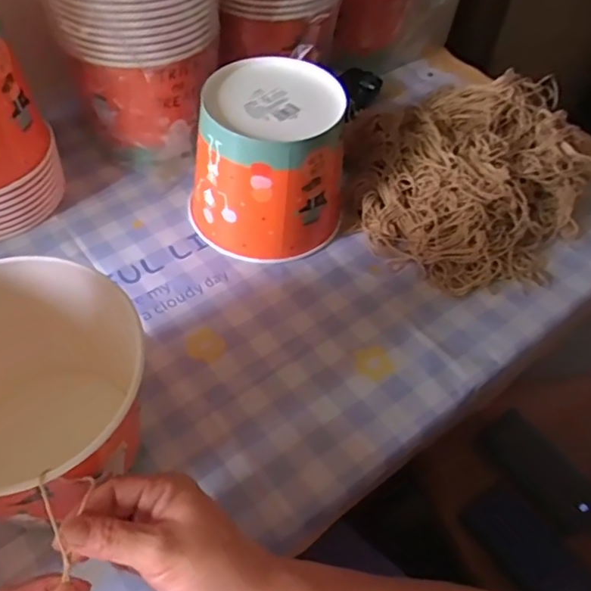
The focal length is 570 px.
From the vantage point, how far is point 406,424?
483 millimetres

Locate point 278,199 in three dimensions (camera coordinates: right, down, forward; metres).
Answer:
(-0.017, -0.087, 0.521)

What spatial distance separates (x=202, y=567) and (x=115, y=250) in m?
0.357

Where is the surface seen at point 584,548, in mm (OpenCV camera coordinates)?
(355, 315, 740)

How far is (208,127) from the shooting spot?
19.98 inches

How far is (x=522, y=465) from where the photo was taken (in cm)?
75.7

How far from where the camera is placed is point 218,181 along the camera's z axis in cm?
53.0

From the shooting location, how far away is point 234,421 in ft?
1.540

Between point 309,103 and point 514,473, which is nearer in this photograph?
point 309,103

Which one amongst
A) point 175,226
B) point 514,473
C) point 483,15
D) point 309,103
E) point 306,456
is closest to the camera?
point 306,456

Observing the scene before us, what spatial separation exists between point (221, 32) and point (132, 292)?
29.8 centimetres

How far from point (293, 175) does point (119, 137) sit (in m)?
0.226

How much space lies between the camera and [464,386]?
1.682 ft

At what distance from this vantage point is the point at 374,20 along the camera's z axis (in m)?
0.785

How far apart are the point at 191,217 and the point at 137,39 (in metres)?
0.178

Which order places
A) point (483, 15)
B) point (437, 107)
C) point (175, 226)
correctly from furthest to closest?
point (483, 15) > point (437, 107) > point (175, 226)

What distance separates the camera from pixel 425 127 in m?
0.618

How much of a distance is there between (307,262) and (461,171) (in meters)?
0.179

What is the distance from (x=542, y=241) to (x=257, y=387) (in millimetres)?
339

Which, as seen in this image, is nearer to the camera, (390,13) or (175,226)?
(175,226)

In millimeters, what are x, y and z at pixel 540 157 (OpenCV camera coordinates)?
(259, -147, 646)

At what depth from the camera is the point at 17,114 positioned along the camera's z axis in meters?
0.509

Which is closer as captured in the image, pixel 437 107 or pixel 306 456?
pixel 306 456
